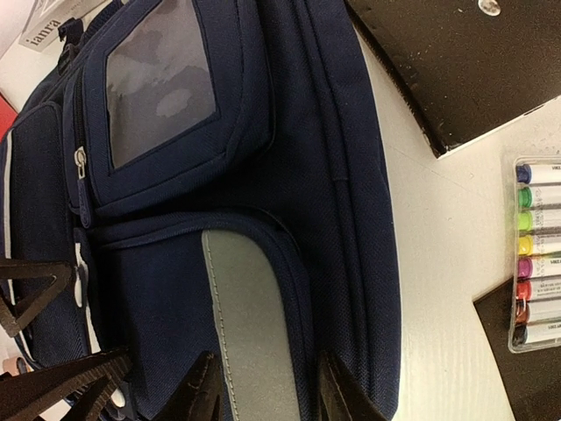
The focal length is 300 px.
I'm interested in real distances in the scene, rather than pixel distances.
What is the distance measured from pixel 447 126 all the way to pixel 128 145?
0.163m

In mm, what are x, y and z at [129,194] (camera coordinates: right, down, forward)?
(-73, -9, 141)

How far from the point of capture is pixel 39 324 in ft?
0.681

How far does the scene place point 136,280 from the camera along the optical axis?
0.453 ft

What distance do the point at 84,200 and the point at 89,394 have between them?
10.9 cm

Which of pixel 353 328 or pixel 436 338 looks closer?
pixel 353 328

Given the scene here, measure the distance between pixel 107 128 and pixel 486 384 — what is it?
27.0 centimetres

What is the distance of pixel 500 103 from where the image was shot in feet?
0.388

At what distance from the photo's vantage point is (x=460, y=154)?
0.462 feet

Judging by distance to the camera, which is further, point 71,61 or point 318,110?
point 71,61

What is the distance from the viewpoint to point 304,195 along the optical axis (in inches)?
4.78

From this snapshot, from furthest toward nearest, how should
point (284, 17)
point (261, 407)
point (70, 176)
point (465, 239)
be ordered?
point (70, 176) > point (465, 239) > point (284, 17) > point (261, 407)

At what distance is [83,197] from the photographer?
15.5 cm

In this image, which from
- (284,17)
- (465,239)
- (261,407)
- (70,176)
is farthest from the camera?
(70,176)

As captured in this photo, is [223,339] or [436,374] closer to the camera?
[223,339]

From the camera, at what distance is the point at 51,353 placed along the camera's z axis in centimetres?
20.1

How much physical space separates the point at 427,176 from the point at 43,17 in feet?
1.501

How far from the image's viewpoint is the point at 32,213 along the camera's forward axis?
204 mm

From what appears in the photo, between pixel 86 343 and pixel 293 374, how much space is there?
15.4cm

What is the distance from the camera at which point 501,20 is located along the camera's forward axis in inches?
4.47

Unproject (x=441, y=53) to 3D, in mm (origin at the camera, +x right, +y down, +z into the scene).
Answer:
(89, -84, 129)

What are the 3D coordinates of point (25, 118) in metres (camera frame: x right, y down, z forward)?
(-0.241, -0.090, 0.215)

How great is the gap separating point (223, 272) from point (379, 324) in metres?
0.063
